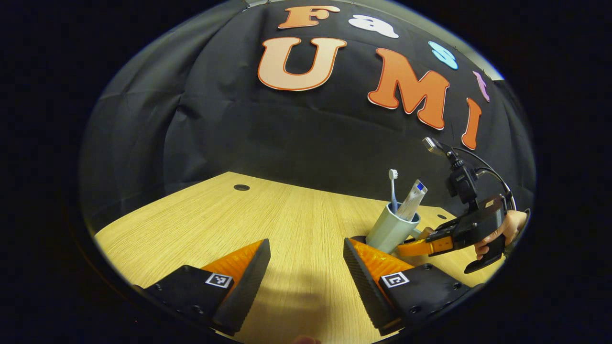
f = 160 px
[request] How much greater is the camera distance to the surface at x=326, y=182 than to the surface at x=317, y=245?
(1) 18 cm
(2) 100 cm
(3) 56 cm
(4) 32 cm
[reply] 4
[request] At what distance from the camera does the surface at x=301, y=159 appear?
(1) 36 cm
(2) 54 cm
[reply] 2
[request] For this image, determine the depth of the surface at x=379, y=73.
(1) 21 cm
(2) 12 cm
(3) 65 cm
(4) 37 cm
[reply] 4
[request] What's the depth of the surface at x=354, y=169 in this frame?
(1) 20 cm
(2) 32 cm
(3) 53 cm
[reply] 3
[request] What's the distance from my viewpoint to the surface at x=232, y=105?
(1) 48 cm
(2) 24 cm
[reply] 1
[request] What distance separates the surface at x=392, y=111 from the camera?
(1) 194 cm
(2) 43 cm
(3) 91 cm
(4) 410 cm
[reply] 2
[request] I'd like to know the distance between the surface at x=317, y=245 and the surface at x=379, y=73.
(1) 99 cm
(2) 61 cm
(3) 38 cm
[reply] 2
